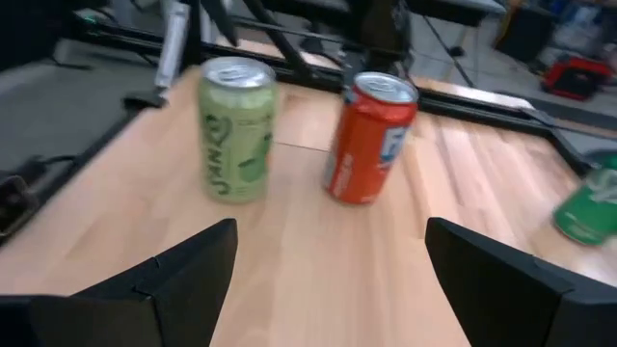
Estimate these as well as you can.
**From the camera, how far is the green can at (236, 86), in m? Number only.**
0.232

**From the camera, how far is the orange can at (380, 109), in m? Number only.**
0.254

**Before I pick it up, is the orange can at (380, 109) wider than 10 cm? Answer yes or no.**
no

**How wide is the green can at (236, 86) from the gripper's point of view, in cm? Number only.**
5.8

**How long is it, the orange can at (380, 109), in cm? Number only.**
12.7

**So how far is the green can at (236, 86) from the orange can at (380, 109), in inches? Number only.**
4.5

